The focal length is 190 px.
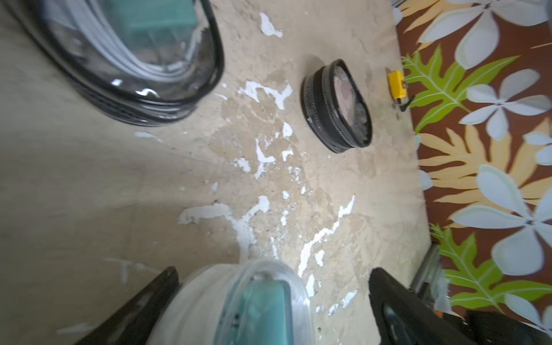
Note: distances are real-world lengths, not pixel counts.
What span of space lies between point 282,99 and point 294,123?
0.03 meters

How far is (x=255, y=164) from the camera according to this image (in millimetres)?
161

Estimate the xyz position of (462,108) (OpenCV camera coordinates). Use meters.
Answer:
(0.518, -0.160, 0.532)

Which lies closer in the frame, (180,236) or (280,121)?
(180,236)

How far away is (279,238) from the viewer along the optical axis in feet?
0.56

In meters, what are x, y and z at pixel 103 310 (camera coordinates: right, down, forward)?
(-0.081, 0.062, 0.091)

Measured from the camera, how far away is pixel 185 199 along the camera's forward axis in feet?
0.40

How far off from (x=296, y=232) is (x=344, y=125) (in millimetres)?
112

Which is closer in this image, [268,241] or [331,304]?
[268,241]

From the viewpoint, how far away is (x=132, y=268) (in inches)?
3.92

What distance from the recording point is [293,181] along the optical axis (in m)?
0.19

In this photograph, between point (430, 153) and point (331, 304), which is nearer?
point (331, 304)

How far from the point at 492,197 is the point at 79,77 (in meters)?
0.77

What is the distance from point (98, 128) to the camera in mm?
97

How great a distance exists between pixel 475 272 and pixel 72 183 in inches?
32.52

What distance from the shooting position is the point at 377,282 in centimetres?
9.0

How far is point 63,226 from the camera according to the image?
8.5 cm
